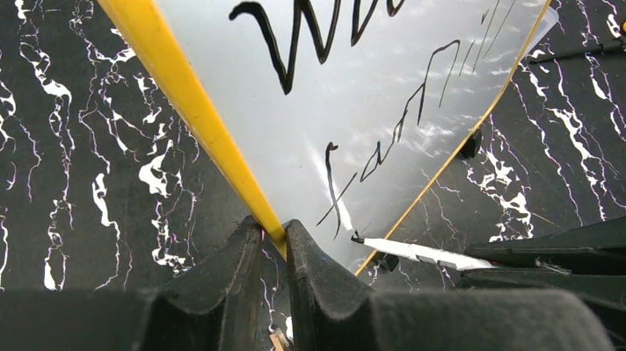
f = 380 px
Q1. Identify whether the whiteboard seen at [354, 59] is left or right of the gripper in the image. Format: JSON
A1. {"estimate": "right"}

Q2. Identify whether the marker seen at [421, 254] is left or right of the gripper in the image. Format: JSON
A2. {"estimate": "right"}

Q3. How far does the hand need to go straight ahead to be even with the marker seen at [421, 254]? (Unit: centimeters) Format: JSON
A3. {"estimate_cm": 3.3}

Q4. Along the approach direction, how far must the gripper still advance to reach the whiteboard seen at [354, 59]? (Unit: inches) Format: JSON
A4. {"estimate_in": 0.7}

